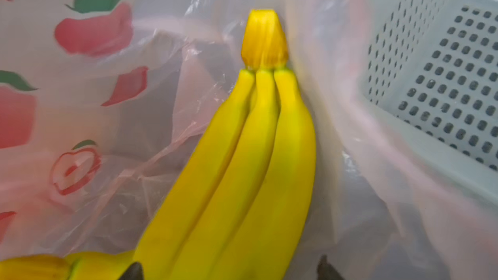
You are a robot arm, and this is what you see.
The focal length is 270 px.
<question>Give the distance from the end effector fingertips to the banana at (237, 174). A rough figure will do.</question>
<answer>0.08 m</answer>
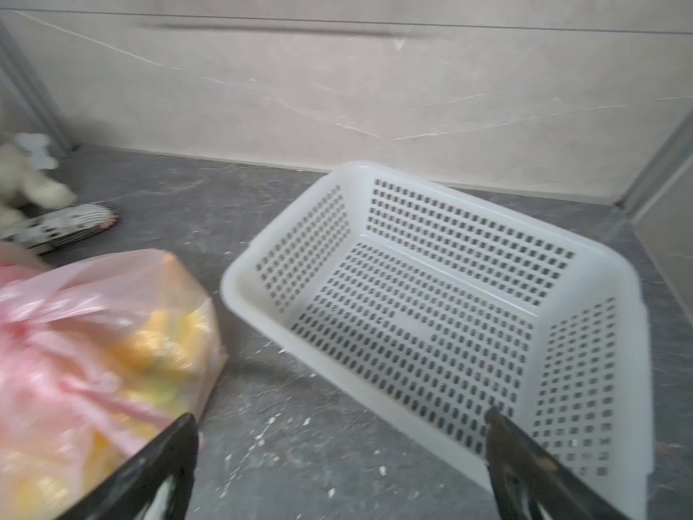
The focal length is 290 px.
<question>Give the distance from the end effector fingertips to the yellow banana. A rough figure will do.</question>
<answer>0.24 m</answer>
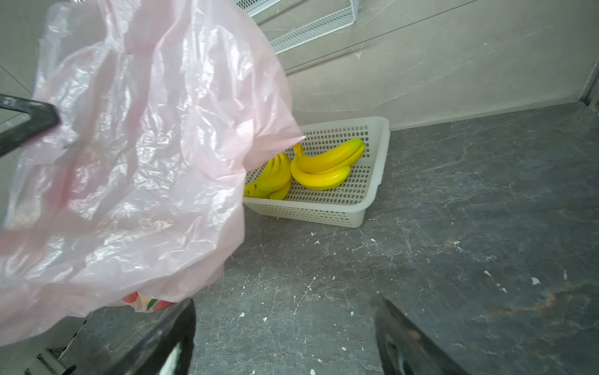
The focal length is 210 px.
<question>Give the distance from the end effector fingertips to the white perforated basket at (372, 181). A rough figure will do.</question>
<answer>0.30 m</answer>
